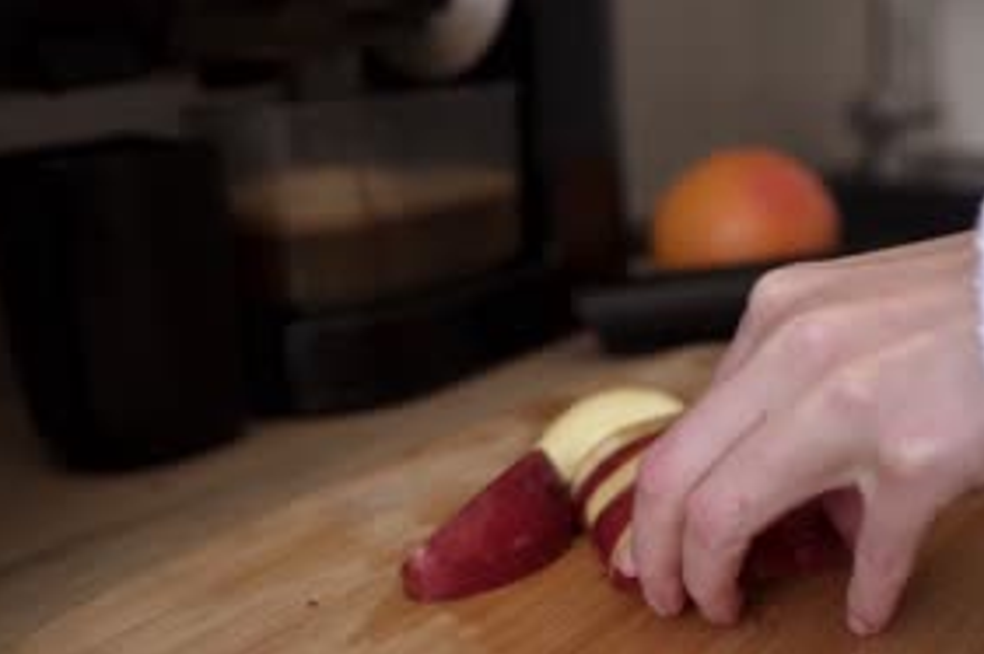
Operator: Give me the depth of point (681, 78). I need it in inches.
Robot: 40.1
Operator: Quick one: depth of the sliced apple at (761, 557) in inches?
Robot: 18.3
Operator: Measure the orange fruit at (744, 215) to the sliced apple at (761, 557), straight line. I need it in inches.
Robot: 11.6
